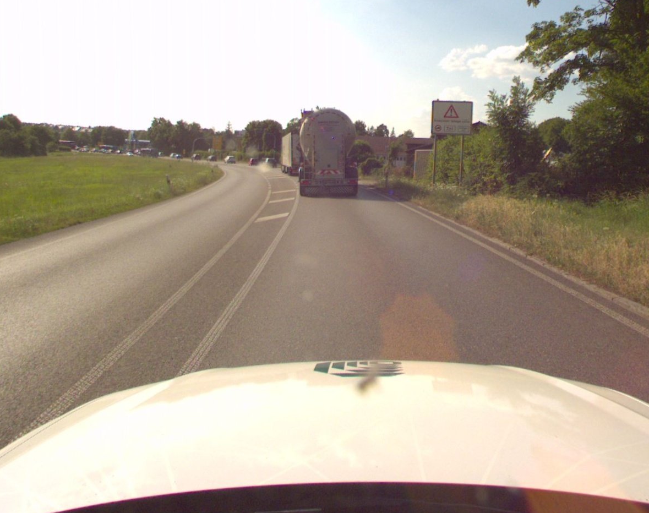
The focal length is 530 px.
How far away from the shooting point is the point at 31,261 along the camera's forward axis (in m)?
9.07

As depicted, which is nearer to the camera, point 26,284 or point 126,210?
point 26,284

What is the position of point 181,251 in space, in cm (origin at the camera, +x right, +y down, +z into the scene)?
(-244, -14, 950)

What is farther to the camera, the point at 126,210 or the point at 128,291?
the point at 126,210

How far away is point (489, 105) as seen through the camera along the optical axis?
62.8 ft

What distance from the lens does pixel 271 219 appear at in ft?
46.5

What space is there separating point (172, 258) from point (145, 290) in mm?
2299

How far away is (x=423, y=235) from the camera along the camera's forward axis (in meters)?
10.7

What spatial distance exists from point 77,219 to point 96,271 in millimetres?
7414

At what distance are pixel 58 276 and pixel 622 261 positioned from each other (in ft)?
24.4

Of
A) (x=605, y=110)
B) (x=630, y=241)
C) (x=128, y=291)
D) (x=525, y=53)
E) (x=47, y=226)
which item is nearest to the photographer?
(x=128, y=291)

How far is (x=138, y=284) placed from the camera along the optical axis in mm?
7002

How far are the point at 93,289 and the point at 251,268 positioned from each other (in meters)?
2.05

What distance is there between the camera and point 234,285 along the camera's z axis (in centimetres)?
688

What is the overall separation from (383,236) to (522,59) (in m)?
19.7

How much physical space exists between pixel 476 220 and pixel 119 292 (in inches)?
310

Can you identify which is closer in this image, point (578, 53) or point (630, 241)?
point (630, 241)

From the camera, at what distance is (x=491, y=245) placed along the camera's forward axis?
947cm

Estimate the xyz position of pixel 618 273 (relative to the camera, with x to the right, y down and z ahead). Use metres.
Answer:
(3.40, 0.18, 6.13)

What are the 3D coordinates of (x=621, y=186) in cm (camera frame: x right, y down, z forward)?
(956, -218, 1652)

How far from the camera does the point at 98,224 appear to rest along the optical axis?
14.4 metres

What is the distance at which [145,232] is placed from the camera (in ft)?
40.1

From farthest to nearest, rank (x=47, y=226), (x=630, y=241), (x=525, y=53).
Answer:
(x=525, y=53), (x=47, y=226), (x=630, y=241)
